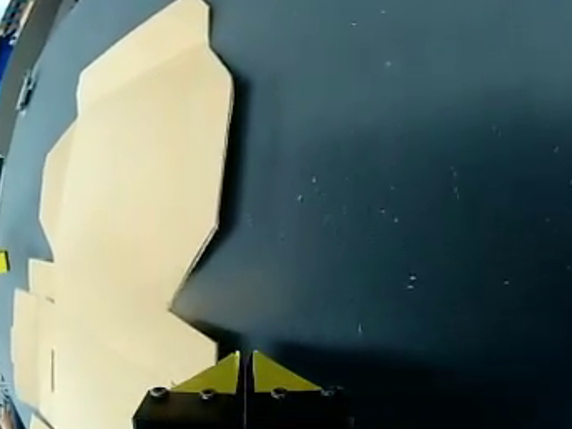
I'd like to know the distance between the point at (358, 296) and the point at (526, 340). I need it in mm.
52 mm
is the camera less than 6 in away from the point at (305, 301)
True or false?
True
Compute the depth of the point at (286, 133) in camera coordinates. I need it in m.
0.128 m
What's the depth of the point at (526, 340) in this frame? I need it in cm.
7.1 cm
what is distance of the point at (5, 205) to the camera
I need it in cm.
52.2 cm
